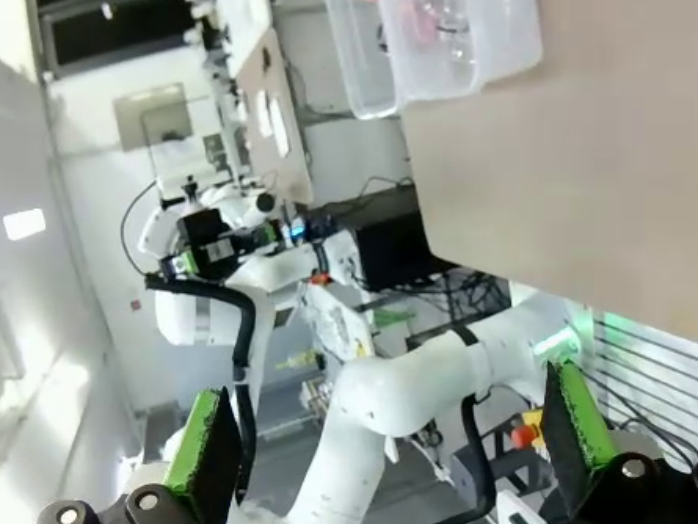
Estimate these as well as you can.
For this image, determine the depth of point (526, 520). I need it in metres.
Close to 0.996 m.
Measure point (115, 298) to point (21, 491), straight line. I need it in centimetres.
Approximately 273.5 cm.
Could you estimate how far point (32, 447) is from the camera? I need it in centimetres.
Roughly 296.4 cm from the viewpoint.
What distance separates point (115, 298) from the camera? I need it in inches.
About 204.5 in.
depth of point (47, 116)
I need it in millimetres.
Point (47, 116) sits about 4805 mm away.
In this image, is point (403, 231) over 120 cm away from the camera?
Yes
